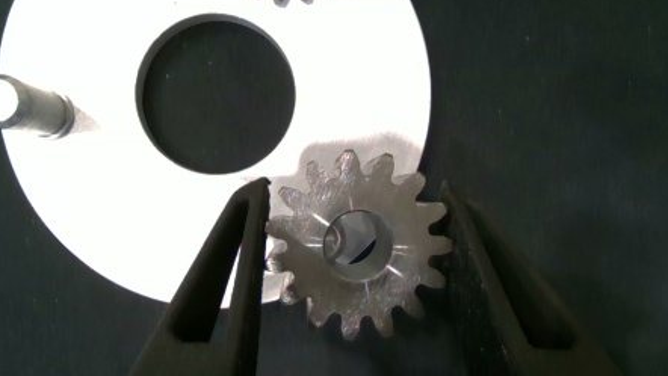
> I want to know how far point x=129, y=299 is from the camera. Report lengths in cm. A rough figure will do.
The depth is 16cm.
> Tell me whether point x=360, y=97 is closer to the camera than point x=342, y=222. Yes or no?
no
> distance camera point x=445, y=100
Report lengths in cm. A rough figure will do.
The depth is 17cm.
